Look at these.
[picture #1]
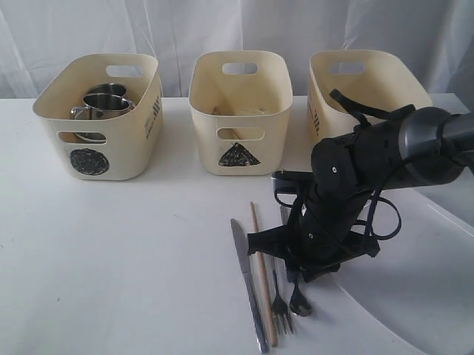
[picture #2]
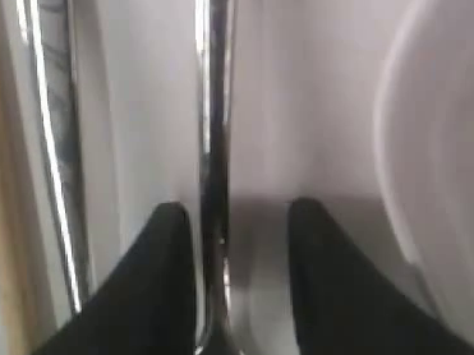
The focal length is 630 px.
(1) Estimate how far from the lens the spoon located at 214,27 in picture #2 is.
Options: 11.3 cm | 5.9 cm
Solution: 11.3 cm
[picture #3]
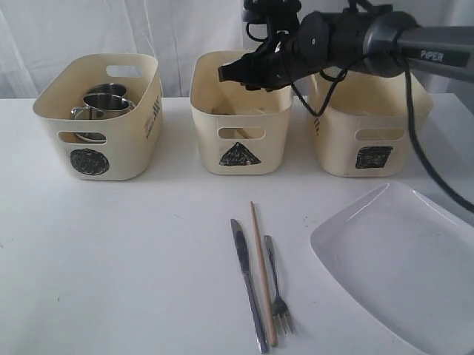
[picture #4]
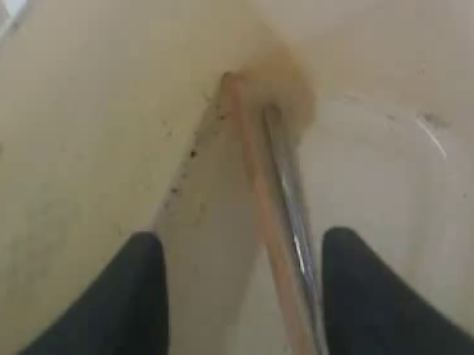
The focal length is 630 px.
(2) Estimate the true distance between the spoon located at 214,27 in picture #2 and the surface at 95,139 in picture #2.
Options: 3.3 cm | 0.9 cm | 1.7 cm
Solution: 3.3 cm
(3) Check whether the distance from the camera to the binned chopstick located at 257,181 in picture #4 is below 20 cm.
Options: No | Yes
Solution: No
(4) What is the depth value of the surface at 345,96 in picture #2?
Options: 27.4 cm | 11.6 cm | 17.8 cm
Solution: 11.6 cm
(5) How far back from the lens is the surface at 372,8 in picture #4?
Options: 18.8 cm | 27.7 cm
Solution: 27.7 cm
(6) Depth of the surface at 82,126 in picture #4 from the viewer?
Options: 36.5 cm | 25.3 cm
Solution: 25.3 cm
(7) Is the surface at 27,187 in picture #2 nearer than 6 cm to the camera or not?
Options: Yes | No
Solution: No
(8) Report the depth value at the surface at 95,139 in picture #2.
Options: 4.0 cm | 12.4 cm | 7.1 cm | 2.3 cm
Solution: 12.4 cm
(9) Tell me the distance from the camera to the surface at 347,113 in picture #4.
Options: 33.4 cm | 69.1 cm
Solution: 33.4 cm
